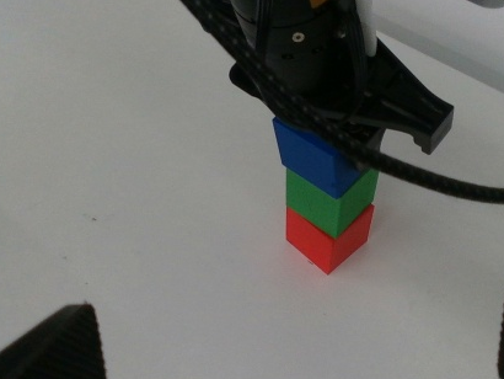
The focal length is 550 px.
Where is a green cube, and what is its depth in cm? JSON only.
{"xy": [332, 213], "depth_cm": 39.1}
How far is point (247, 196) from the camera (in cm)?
49.4
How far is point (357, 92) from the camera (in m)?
0.28
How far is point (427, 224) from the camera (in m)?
0.48
